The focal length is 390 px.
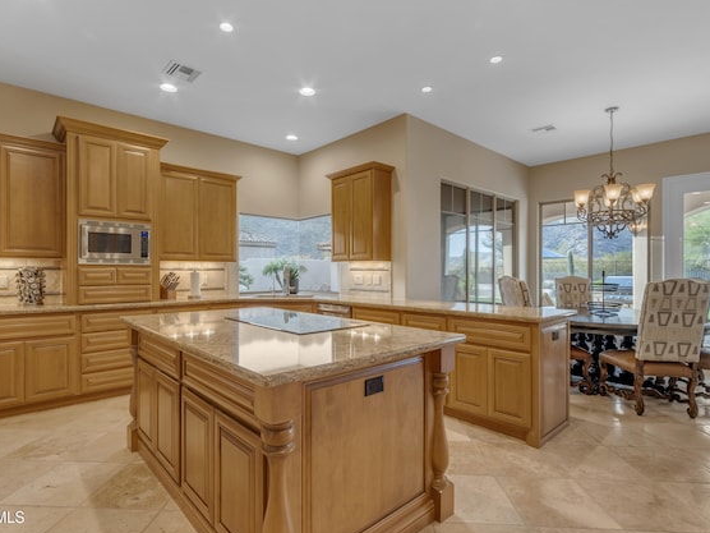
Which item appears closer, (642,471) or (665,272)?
(642,471)

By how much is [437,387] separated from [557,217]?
19.7ft

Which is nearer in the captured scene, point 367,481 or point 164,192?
point 367,481

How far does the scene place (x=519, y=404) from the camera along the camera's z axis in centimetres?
287

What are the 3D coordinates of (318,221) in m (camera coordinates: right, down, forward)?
(-0.55, -0.67, 5.86)

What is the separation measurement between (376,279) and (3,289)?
3892 mm

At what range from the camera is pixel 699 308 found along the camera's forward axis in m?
3.24

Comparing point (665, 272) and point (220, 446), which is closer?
point (220, 446)

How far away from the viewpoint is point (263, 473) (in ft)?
4.55

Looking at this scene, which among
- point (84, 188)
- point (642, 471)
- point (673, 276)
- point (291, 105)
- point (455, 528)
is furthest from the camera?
point (673, 276)

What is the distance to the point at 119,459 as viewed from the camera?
8.24 feet

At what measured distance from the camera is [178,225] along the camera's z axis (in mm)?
4529

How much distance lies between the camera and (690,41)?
323cm

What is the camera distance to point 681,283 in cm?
326

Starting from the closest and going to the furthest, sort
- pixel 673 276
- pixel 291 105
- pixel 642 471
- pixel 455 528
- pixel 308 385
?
pixel 308 385
pixel 455 528
pixel 642 471
pixel 291 105
pixel 673 276

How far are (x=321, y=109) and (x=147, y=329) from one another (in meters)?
3.25

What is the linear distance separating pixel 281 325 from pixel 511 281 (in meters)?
2.75

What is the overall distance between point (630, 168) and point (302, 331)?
618cm

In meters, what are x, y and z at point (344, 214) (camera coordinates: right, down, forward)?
(-0.14, -0.66, 4.92)

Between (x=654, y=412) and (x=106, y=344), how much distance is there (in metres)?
5.03

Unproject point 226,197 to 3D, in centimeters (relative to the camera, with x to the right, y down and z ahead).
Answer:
(-165, -88, 495)

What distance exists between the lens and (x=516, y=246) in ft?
22.3

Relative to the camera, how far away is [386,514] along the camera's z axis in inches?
69.4
